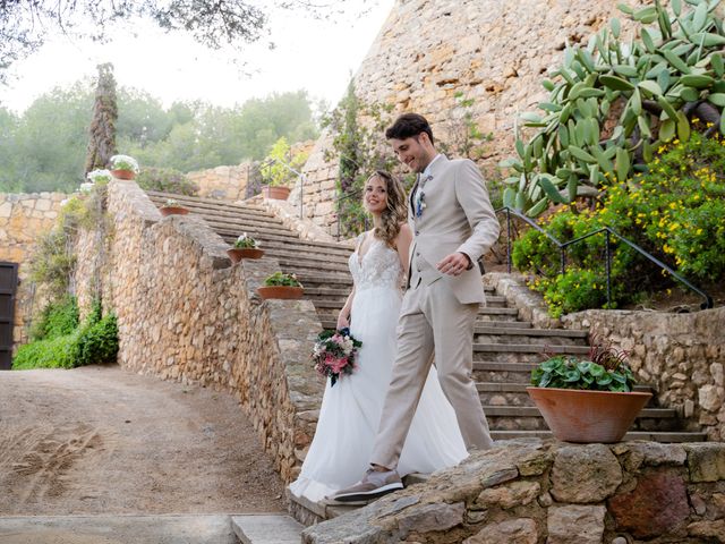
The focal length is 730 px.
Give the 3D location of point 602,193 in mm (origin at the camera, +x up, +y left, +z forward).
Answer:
(933, -2839, 8602)

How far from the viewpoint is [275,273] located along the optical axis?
676 centimetres

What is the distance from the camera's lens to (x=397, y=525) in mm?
2723

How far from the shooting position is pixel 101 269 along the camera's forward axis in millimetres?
13297

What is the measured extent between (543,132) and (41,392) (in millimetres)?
6686

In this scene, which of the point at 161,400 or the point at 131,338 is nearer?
the point at 161,400

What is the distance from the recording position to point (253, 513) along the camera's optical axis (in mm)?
4664

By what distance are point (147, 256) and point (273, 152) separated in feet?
25.3

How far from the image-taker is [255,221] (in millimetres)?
12188

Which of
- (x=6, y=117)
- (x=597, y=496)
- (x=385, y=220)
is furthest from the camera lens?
(x=6, y=117)

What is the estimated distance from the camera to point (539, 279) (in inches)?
312

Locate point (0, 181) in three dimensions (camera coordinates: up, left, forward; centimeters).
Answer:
(316, 1269, 2545)

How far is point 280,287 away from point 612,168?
4.08 m

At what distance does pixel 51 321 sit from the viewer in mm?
15000

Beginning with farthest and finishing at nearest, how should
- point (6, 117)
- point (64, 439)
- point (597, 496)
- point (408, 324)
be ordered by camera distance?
point (6, 117) → point (64, 439) → point (408, 324) → point (597, 496)

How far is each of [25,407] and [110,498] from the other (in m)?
2.72

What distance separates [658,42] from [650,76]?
97cm

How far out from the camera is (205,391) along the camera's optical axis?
25.6ft

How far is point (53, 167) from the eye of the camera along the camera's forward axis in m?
26.5

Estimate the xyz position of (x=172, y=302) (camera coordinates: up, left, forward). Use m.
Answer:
(-0.39, 2.46, 9.41)

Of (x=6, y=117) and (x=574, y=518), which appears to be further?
(x=6, y=117)

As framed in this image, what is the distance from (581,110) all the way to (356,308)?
211 inches

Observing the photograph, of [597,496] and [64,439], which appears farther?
[64,439]
